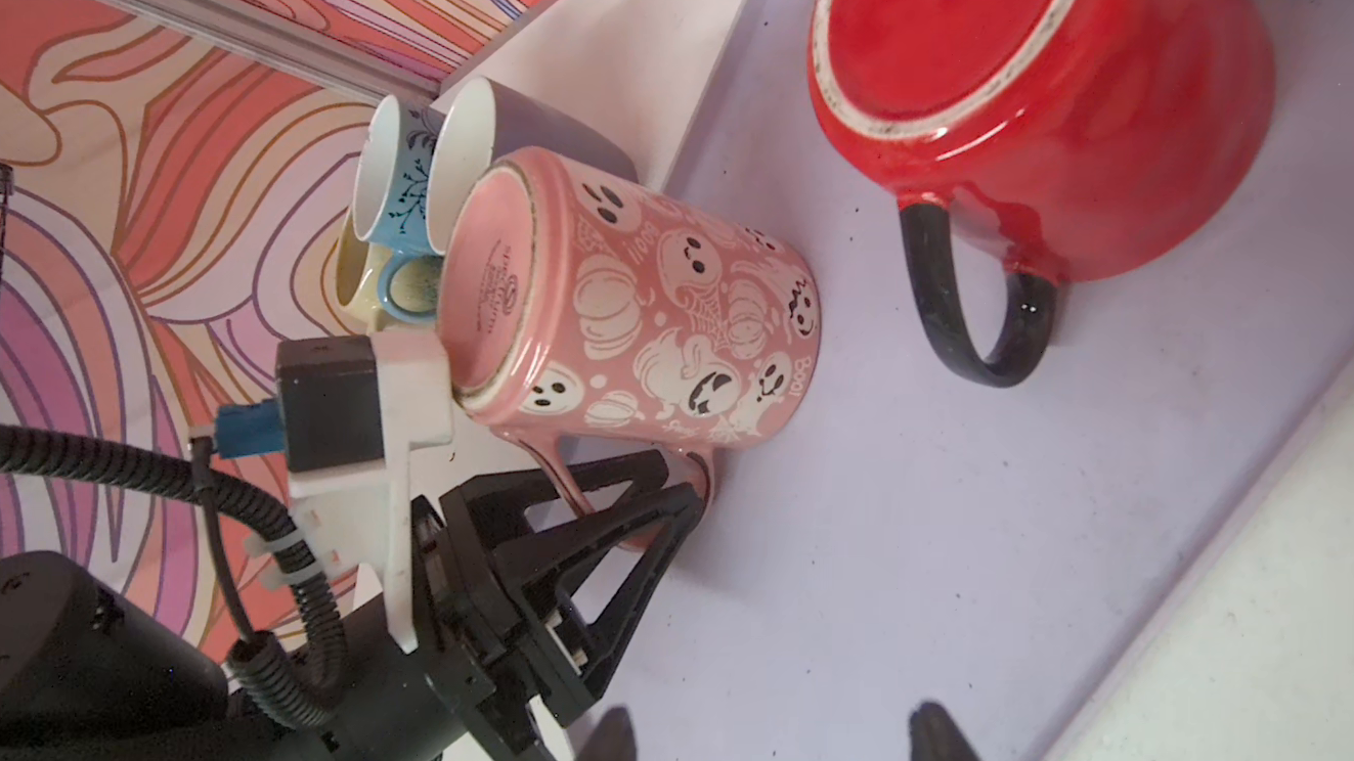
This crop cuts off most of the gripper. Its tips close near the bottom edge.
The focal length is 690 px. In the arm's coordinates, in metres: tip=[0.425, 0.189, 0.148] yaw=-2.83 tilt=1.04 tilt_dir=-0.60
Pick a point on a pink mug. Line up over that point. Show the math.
Pink mug: pixel (667, 303)
Spot straight below the gripper: (1102, 652)
Error right in the image ≈ -0.098 m
Error up in the image ≈ 0.099 m
Image right, in the arm's axes = (cos(yaw), sin(yaw)) = (cos(-2.83), sin(-2.83)) = (-0.952, -0.307)
Image up, in the arm's axes = (-sin(yaw), cos(yaw)) = (0.307, -0.952)
Move = error right × image right + error up × image up = -0.098 × (-0.952, -0.307) + 0.099 × (0.307, -0.952) = (0.124, -0.064) m
New position = tip + move = (0.425, 0.189) + (0.124, -0.064) = (0.549, 0.125) m
Length of the move = √(0.124² + (-0.064)²) = 0.140 m
Lined up before the move (within 0.02 m)? 0.140 ≥ 0.02, so no
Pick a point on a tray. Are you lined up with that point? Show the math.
Tray: pixel (987, 589)
Spot straight below the gripper: (1102, 652)
Error right in the image ≈ -0.032 m
Error up in the image ≈ 0.015 m
Image right, in the arm's axes = (cos(yaw), sin(yaw)) = (cos(-2.83), sin(-2.83)) = (-0.952, -0.307)
Image up, in the arm's axes = (-sin(yaw), cos(yaw)) = (0.307, -0.952)
Move = error right × image right + error up × image up = -0.032 × (-0.952, -0.307) + 0.015 × (0.307, -0.952) = (0.035, -0.004) m
New position = tip + move = (0.425, 0.189) + (0.035, -0.004) = (0.460, 0.185) m
Length of the move = √(0.035² + (-0.004)²) = 0.035 m
Lined up (within 0.02 m)? 0.035 ≥ 0.02, so no
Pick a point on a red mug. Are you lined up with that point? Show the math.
Red mug: pixel (1041, 37)
Spot straight below the gripper: (1102, 652)
Error right in the image ≈ 0.036 m (measured parallel to the ground, though from here the point appears left of the landing spot)
Error up in the image ≈ 0.110 m
Image right, in the arm's axes = (cos(yaw), sin(yaw)) = (cos(-2.83), sin(-2.83)) = (-0.952, -0.307)
Image up, in the arm's axes = (-sin(yaw), cos(yaw)) = (0.307, -0.952)
Move = error right × image right + error up × image up = 0.036 × (-0.952, -0.307) + 0.110 × (0.307, -0.952) = (-0.001, -0.116) m
New position = tip + move = (0.425, 0.189) + (-0.001, -0.116) = (0.424, 0.073) m
Length of the move = √((-0.001)² + (-0.116)²) = 0.116 m
Lined up (within 0.02 m)? 0.116 ≥ 0.02, so no
